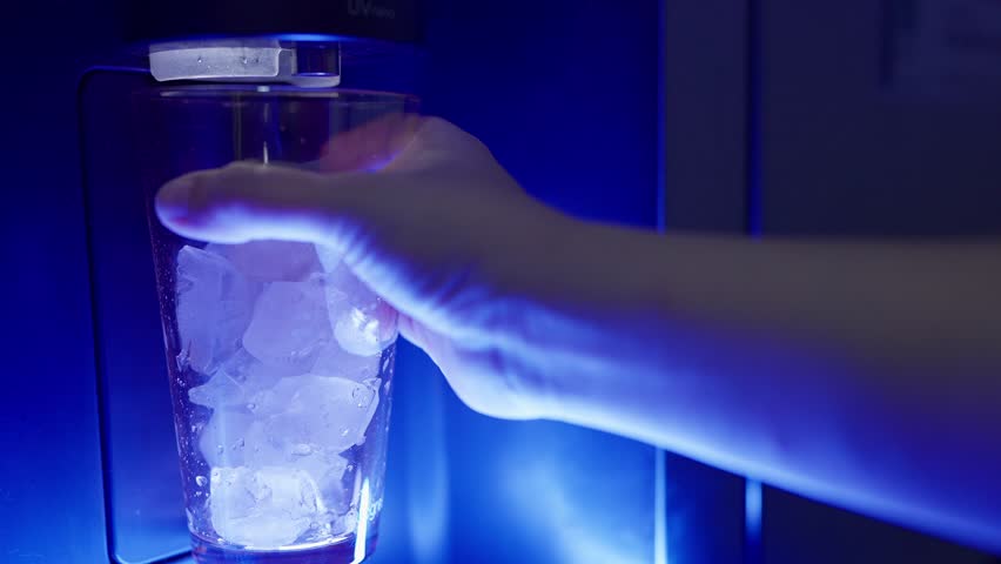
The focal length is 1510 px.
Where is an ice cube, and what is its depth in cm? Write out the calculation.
Location: (210, 308)
Opposite edges: (209, 253), (212, 370)
Apparent span = √((212 − 209)² + (370 − 253)²) = 117 px
True span ≈ 3.8 cm
Depth = focal length × true span / apparent span = 1510 × 3.8 / 117 = 49.0 cm
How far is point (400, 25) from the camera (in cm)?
50.2
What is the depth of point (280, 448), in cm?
48.8
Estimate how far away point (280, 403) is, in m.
0.485
